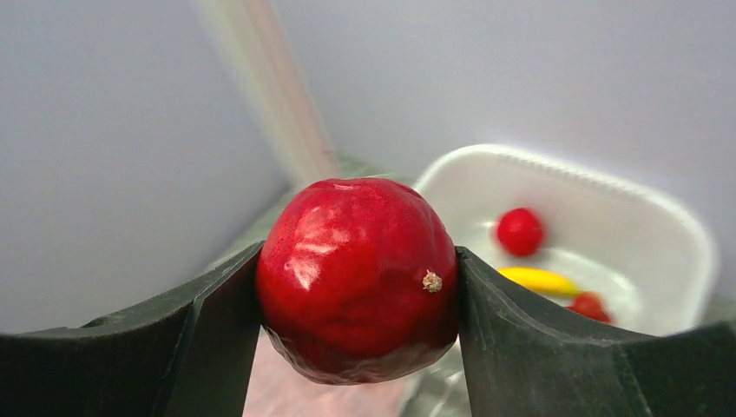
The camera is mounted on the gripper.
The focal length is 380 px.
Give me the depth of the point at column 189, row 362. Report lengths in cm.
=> 8.3 cm.
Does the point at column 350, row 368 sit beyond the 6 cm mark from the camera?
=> Yes.
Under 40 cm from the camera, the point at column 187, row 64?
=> No.
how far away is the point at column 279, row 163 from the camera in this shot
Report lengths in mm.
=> 842 mm.
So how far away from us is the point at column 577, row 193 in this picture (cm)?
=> 51.5 cm.
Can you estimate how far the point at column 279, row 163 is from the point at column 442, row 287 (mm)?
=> 772 mm.
